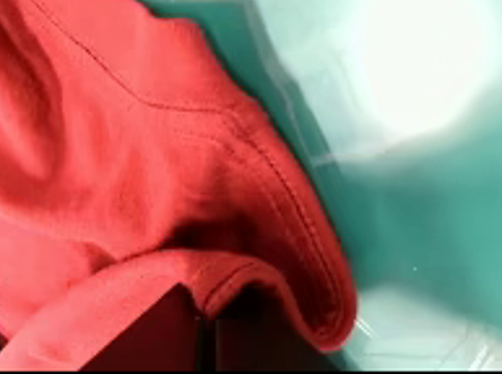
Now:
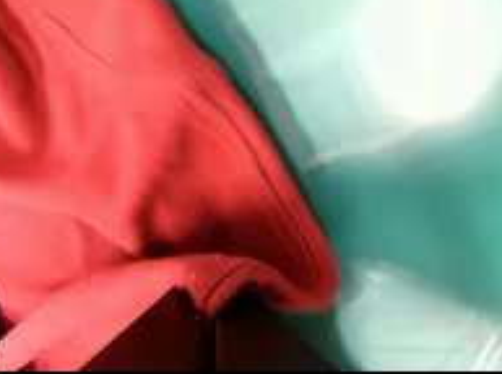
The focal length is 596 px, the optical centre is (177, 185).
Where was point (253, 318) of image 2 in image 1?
on the gripper
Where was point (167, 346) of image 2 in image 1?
on the gripper
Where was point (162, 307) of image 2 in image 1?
on the gripper
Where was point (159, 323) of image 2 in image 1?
on the gripper
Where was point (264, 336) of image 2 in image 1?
on the gripper
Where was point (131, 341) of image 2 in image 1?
on the gripper
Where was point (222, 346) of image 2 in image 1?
on the gripper
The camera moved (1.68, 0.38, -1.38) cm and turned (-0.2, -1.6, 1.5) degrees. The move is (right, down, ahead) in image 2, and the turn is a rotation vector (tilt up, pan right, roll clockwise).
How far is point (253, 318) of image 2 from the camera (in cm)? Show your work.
Match in image 1: it moves with the camera, so can't triangulate
Depth: about 12.8 cm
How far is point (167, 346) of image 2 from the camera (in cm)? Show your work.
Match in image 1: it moves with the camera, so can't triangulate
Depth: about 11.6 cm
